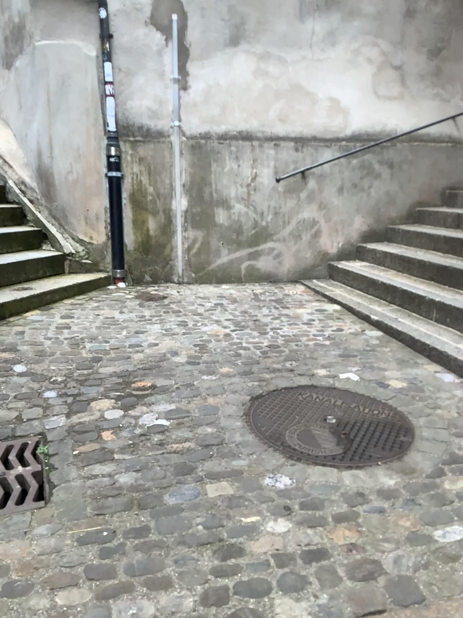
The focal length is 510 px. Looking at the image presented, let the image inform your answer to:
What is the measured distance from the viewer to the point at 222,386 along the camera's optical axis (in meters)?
2.54

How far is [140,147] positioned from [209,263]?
1199 millimetres

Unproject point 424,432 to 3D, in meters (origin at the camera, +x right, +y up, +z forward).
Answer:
(0.80, -0.54, 2.12)

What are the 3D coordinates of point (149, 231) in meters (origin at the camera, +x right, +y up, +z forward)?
(-0.73, 0.63, 4.59)

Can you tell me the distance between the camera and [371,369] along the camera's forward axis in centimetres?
278

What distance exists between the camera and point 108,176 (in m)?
4.48

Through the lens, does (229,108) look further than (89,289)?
Yes

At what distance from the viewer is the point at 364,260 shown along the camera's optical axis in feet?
15.6

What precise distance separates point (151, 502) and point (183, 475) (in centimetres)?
18

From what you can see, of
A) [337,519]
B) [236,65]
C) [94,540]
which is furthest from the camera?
[236,65]

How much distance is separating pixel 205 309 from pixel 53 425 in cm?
184

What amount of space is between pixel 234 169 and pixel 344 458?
3.33 meters

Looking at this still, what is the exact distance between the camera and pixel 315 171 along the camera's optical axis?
4.82 metres

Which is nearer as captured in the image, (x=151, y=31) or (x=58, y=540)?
(x=58, y=540)

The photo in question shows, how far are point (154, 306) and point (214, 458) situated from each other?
2.10 meters

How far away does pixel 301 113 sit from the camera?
4758 mm

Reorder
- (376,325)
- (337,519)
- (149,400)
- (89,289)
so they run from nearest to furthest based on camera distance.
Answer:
(337,519)
(149,400)
(376,325)
(89,289)

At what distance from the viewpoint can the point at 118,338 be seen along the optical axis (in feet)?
10.4

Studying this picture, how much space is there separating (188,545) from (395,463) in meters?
0.85

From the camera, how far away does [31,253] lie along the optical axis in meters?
4.24

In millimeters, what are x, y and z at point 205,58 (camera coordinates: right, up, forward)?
(-227, 2169, 4535)

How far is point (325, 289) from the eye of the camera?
436cm

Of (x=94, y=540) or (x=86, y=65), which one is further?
(x=86, y=65)
